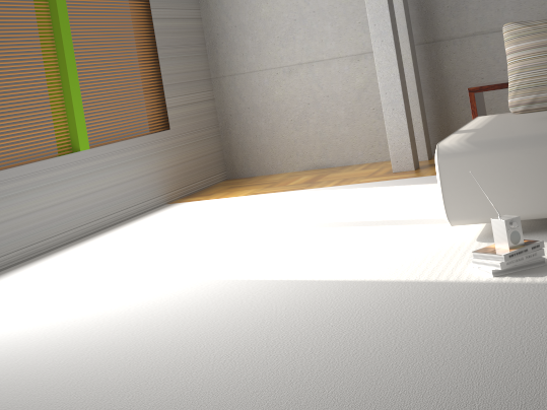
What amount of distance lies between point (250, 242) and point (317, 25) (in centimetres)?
381

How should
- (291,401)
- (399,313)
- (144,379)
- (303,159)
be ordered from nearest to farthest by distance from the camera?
(291,401), (144,379), (399,313), (303,159)

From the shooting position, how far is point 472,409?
2.63 meters

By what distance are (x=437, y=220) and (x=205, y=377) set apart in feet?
8.32

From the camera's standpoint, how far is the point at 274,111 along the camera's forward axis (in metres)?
9.27

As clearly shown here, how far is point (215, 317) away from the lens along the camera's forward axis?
4080mm

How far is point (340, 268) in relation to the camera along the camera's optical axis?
4.63m

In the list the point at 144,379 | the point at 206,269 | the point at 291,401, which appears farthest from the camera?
the point at 206,269

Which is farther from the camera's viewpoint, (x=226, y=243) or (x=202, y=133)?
(x=202, y=133)

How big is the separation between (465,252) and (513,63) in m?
1.87

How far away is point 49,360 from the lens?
3824mm

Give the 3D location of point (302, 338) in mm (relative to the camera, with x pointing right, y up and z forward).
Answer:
(112, -505, 3557)

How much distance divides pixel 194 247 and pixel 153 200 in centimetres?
233

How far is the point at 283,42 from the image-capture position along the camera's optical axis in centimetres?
908

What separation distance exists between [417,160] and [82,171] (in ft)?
9.62

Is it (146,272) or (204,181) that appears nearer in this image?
(146,272)

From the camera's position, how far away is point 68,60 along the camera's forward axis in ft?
23.2

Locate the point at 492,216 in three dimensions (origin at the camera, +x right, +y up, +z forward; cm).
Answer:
(112, -6, 467)

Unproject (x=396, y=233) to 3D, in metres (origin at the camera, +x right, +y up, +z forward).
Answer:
(0.71, -0.16, 5.26)

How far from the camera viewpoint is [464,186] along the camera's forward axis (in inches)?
185

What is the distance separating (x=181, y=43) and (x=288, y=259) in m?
4.40

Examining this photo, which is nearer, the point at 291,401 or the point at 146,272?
the point at 291,401

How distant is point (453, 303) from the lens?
368 centimetres
